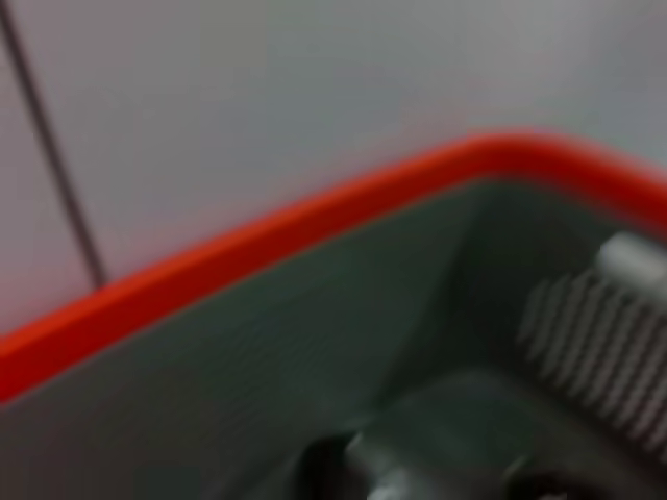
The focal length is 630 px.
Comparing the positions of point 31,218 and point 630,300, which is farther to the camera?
point 630,300

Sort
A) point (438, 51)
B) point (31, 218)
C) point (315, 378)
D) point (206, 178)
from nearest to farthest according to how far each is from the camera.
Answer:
point (31, 218)
point (206, 178)
point (438, 51)
point (315, 378)

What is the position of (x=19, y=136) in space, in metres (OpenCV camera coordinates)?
(-0.101, -0.039, 0.211)

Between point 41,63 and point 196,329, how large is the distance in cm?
12.6

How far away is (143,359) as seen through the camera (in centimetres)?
27.0

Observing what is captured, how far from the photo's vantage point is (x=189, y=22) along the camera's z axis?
22.7 cm

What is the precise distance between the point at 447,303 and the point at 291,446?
12.9 centimetres

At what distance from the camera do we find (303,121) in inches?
11.07

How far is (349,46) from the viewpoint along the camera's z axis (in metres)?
0.276

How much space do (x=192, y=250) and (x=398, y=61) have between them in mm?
130

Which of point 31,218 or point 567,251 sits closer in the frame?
point 31,218

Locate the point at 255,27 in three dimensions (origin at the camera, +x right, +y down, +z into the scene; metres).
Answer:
(-0.027, -0.087, 0.243)

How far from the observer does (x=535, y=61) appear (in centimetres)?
36.8

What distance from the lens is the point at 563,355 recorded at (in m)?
0.383

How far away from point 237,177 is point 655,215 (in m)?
0.201

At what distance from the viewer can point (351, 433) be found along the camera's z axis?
1.351ft

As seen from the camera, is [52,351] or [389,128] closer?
[52,351]

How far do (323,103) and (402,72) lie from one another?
48 millimetres

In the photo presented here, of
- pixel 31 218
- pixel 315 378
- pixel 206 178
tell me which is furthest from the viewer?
pixel 315 378

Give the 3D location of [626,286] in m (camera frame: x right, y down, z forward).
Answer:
(0.157, 0.017, 0.335)

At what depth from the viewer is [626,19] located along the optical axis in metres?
0.406

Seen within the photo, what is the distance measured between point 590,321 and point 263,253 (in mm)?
195

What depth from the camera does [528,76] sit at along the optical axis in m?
0.371
